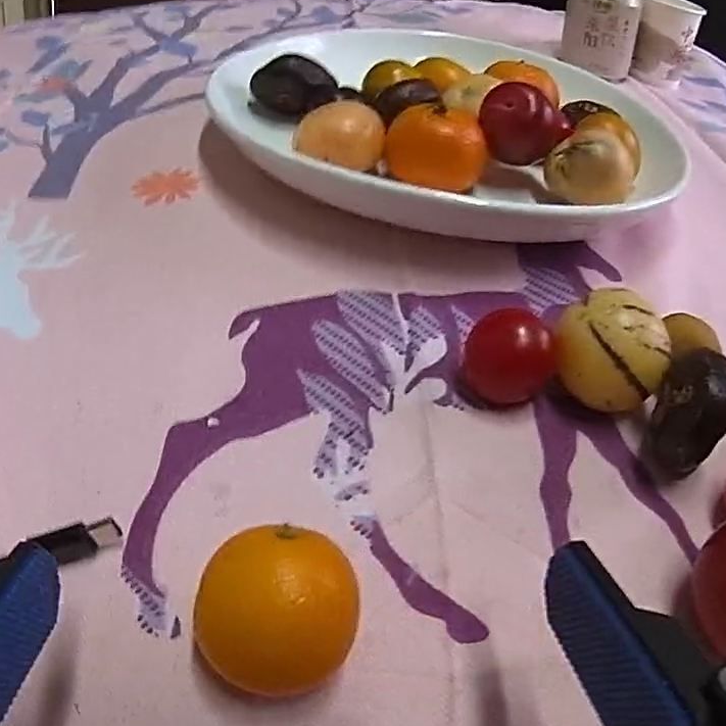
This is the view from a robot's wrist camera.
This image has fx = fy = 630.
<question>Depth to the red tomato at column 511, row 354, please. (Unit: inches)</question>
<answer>7.2</answer>
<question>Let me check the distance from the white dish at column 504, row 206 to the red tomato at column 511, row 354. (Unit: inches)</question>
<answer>2.4</answer>
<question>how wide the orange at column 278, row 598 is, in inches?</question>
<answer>1.3</answer>
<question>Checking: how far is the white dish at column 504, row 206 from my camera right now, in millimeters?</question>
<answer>209</answer>
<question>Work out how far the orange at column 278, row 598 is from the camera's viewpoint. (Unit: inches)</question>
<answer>4.7</answer>
